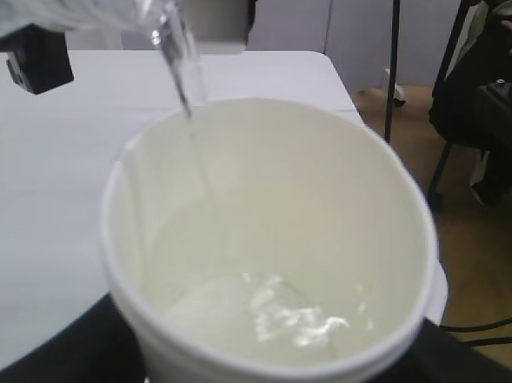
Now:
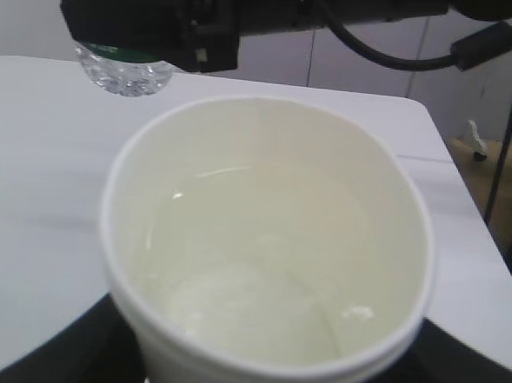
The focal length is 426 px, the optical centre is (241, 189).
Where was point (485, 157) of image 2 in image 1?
[403, 102]
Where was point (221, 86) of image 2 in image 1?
[124, 59]
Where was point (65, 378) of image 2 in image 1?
on the gripper
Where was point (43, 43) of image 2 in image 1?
out of view
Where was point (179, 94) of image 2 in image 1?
[79, 72]
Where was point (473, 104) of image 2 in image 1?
[385, 52]
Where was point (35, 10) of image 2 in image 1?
out of view
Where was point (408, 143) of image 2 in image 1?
[314, 95]
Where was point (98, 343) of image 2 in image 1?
on the gripper
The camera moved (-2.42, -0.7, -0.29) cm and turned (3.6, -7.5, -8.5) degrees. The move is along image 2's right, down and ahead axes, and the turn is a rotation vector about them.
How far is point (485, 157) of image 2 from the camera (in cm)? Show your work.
Match in image 1: (403, 102)
Lens distortion: small
Without the rotation = (403, 102) rotated by (-3.6, 7.5, 8.5) degrees = (478, 155)
Parallax in x = 478 - 485 = -7 px, too small to triangulate
Estimated depth ≈ 164.6 cm
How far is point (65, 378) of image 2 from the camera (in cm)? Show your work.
Match in image 1: it moves with the camera, so can't triangulate
Estimated depth ≈ 7.0 cm
